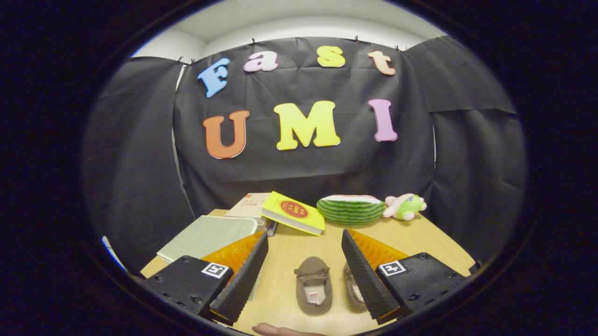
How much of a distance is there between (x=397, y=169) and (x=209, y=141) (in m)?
1.21

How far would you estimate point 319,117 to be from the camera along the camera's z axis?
788mm

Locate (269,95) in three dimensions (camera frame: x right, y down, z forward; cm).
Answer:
(-19.8, -50.5, 76.9)

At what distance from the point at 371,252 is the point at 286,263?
0.43 m

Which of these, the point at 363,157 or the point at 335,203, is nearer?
the point at 335,203

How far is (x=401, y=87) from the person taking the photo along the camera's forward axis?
2.238 ft

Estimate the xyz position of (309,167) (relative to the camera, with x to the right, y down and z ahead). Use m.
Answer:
(0.031, -0.014, 0.828)

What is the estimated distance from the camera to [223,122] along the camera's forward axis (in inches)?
31.30

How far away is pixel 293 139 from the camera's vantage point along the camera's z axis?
80.8cm

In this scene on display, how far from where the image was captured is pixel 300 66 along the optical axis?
28.58 inches

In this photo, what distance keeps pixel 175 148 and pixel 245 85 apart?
720mm

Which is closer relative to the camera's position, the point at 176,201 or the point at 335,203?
the point at 335,203

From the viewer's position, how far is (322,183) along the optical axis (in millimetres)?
835

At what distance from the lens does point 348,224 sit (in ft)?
1.91

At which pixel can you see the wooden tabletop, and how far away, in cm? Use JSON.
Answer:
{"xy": [299, 242], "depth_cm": 52.4}

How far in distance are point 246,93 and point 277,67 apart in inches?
11.00

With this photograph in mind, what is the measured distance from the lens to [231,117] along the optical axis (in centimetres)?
79.0
